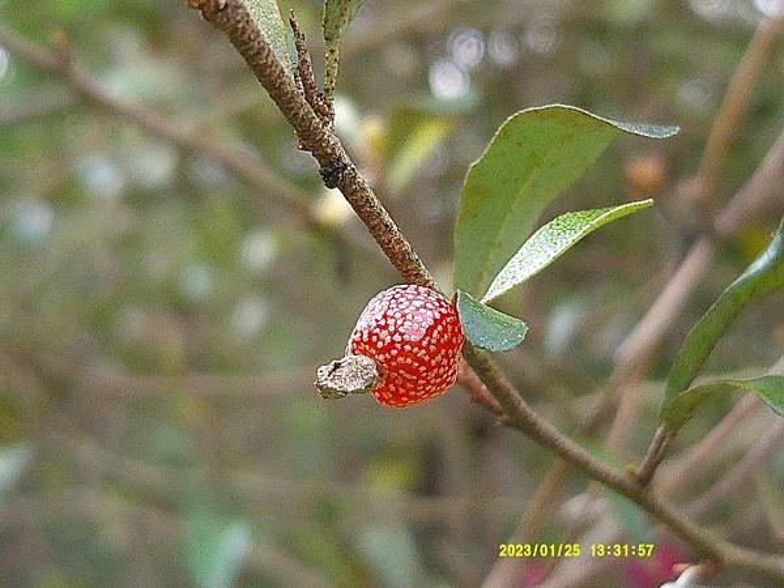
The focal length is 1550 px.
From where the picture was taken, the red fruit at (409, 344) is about 101 mm away.
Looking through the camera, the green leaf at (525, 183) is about 114 mm away.
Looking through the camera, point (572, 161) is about 112 mm away.
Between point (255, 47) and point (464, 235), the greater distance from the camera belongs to point (464, 235).
